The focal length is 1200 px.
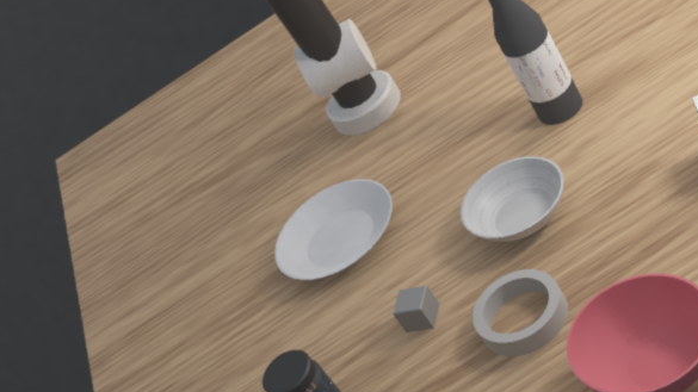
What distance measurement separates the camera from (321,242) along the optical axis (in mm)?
1571

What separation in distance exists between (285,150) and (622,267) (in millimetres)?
639

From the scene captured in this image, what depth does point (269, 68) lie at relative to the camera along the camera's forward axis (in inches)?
78.07

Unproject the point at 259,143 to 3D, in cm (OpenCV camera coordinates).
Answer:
(-13.7, -8.0, 183.0)

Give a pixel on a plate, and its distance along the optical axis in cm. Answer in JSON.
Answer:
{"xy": [333, 229], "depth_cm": 157.9}

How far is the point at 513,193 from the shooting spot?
57.02 inches

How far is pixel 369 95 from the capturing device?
1.699 metres

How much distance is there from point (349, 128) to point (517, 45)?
0.346 metres

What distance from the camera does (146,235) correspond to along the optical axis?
180.4 centimetres

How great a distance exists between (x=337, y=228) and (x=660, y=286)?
0.504m

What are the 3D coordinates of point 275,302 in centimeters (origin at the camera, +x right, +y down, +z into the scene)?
(-9.5, 13.6, 153.8)

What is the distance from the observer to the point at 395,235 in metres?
1.514

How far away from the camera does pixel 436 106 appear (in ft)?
5.474

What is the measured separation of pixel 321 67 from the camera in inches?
64.95
